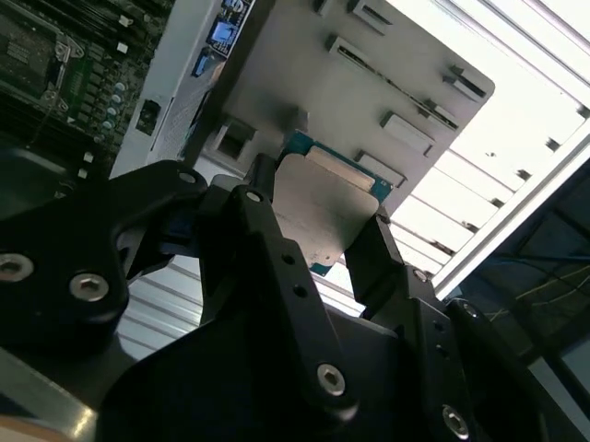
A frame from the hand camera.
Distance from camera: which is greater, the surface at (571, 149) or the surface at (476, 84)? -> surface at (571, 149)
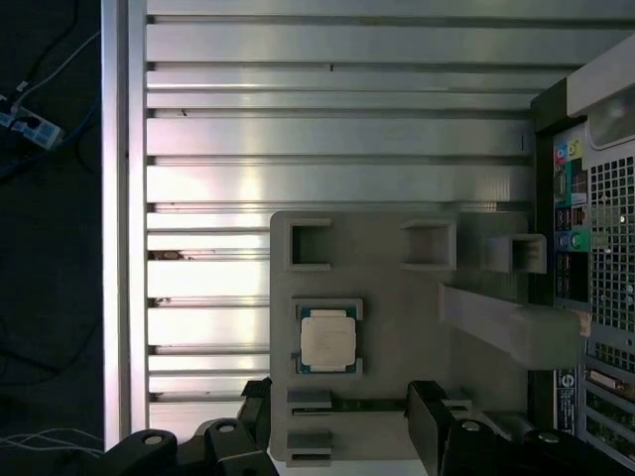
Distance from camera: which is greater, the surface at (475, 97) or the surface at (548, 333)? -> surface at (475, 97)
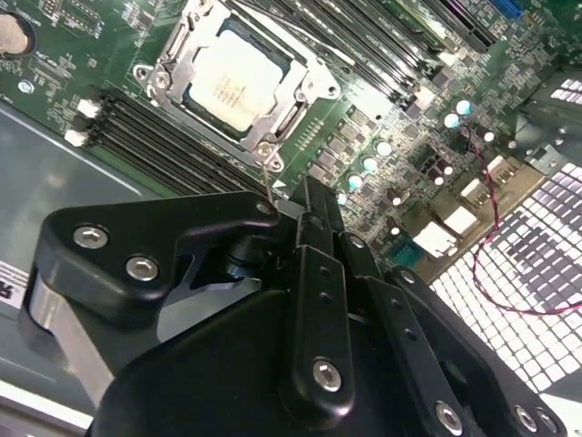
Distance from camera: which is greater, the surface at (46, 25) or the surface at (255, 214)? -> surface at (46, 25)
